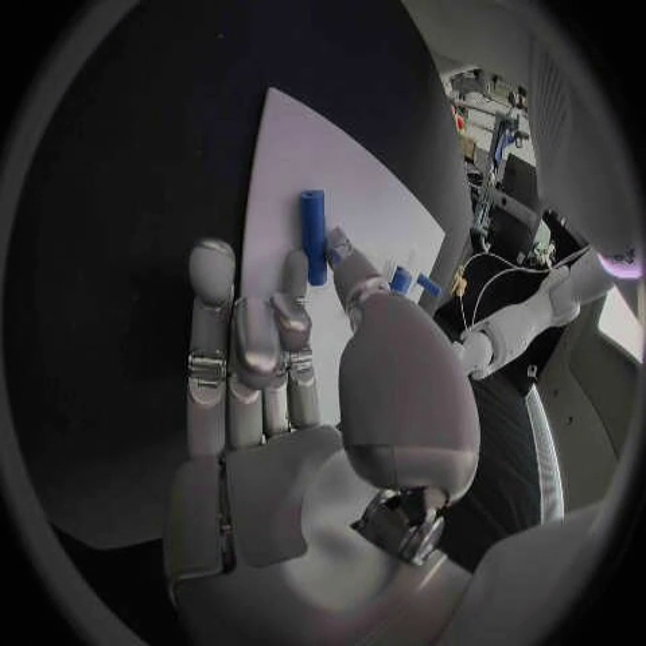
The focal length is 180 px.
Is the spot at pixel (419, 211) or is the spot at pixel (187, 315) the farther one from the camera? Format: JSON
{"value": "spot at pixel (419, 211)"}
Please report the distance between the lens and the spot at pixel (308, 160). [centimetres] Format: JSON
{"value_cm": 9.1}
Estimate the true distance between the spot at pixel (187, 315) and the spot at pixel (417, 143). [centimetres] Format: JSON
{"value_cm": 24.6}
